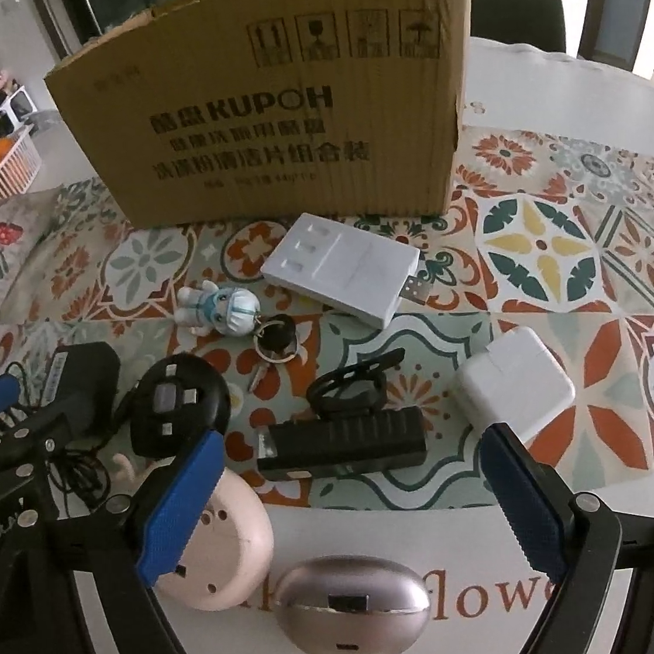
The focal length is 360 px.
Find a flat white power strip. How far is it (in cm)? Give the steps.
Location: (346, 272)
Edges: (282, 240), (425, 300)
Apparent size = √((425 − 282)² + (300 − 240)²) = 155 px
True size ≈ 8.7 cm
Distance from the camera = focal length × true size ÷ apparent size = 360 × 8.7 ÷ 155 = 20.2 cm
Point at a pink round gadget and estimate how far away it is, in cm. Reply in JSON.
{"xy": [222, 553], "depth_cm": 11.4}
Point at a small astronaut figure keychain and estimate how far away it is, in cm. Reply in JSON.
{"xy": [222, 307], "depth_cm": 17.4}
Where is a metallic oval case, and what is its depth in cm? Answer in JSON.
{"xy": [351, 611], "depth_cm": 10.3}
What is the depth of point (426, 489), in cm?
15.0
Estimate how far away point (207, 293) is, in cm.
18.5
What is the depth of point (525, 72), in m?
0.333
